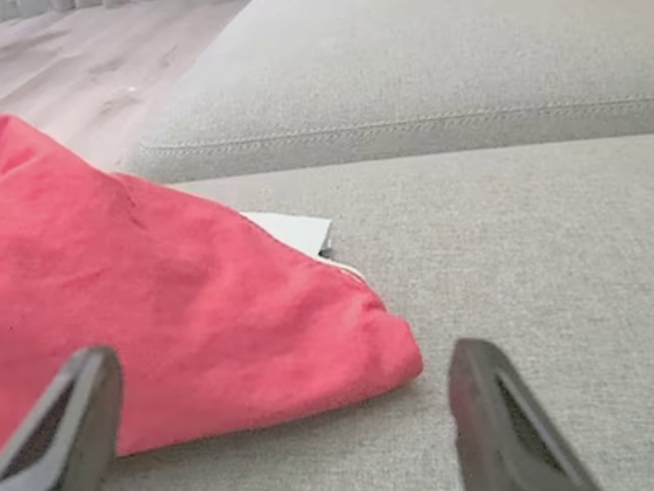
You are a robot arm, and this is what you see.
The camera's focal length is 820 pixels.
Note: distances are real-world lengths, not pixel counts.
range the spot at pixel column 588, row 318 to the spot at pixel column 236, row 78 = 55.3 centimeters
closer: the spot at pixel column 266, row 25 or the spot at pixel column 588, row 318 = the spot at pixel column 588, row 318
closer: the spot at pixel column 93, row 61 or the spot at pixel column 587, row 166 = the spot at pixel column 587, row 166
the spot at pixel column 393, row 47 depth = 77.1 centimeters
the spot at pixel column 236, row 78 distance from viewpoint = 78.0 centimeters
the spot at pixel column 388, row 154 camera distance = 69.2 centimeters
